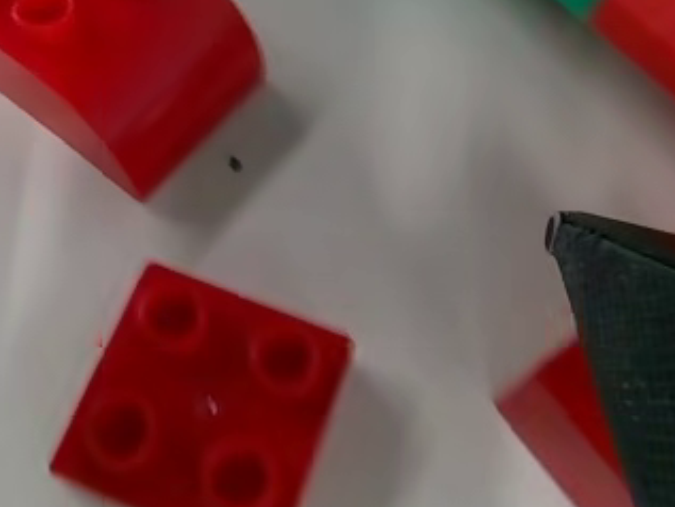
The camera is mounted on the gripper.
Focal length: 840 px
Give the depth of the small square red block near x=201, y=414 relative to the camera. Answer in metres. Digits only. 0.11
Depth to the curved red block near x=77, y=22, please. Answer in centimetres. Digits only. 12
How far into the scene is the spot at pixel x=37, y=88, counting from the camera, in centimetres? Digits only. 12
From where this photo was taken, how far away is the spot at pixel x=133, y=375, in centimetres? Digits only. 11
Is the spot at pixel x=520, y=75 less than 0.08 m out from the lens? no
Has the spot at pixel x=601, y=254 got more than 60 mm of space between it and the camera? yes
